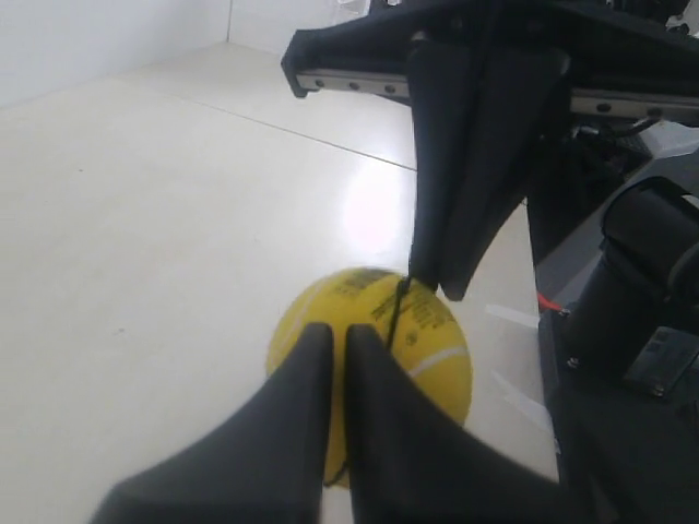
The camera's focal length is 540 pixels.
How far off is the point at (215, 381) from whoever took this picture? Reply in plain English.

The distance between the lens and the point at (215, 381) is 406 mm.

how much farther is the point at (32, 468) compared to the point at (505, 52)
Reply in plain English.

The offset in depth of the point at (32, 468) relative to the point at (505, 52) is 169 mm.

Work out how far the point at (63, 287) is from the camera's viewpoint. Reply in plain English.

Along the camera's viewing axis, the point at (63, 287) is 460 mm out.

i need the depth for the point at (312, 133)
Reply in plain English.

The camera's distance to the point at (312, 133) comes out to 875 mm.

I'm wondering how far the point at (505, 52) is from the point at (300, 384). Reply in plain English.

A string stretched from the point at (300, 384) to the point at (505, 52) would measure 115 mm.

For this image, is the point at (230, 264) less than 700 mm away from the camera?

Yes

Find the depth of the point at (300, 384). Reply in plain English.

In camera coordinates, the point at (300, 384) has a depth of 87 mm.

